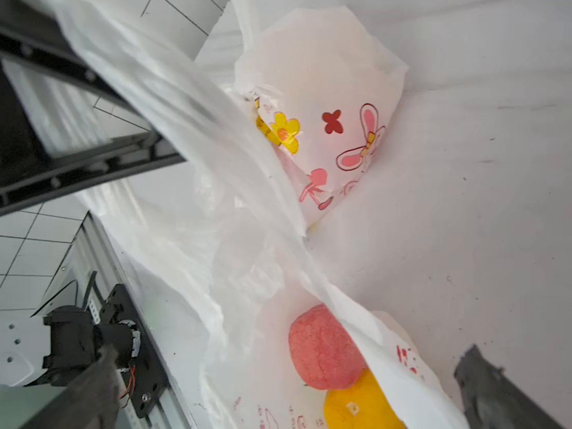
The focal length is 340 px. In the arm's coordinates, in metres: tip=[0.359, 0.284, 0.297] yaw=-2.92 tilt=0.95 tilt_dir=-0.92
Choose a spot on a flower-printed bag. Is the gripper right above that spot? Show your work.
Flower-printed bag: pixel (319, 78)
Going straight down, the gripper lands at: (437, 343)
Gap right in the picture: about -0.058 m
Gap up in the picture: about 0.219 m
Picture right, in the arm's axes = (cos(yaw), sin(yaw)) = (cos(-2.92), sin(-2.92)) = (-0.976, -0.220)
Picture up, in the arm's axes = (-sin(yaw), cos(yaw)) = (0.220, -0.976)
Move = gap right * picture right + gap up * picture up = -0.058 * (-0.976, -0.220) + 0.219 * (0.220, -0.976) = (0.105, -0.201) m
Target = tip + move = (0.359, 0.284) + (0.105, -0.201) = (0.464, 0.083) m
Length of the move = sqrt(0.105^2 + (-0.201)^2) = 0.227 m
Lined up (within 0.02 m)? 0.227 >= 0.02, so no
